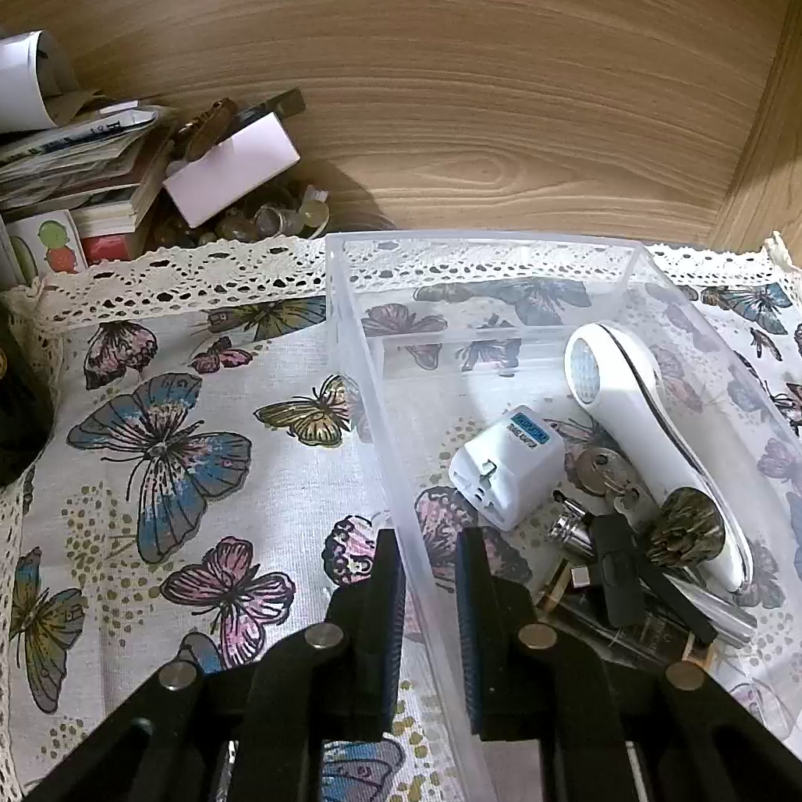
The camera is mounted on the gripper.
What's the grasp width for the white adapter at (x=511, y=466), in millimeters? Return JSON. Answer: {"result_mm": 41}
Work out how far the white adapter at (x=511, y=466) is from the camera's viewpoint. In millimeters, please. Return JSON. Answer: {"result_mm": 166}
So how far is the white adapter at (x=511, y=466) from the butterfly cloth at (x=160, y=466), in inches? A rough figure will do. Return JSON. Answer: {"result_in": 6}
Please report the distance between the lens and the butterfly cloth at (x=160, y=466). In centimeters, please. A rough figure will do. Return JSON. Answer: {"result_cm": 18}
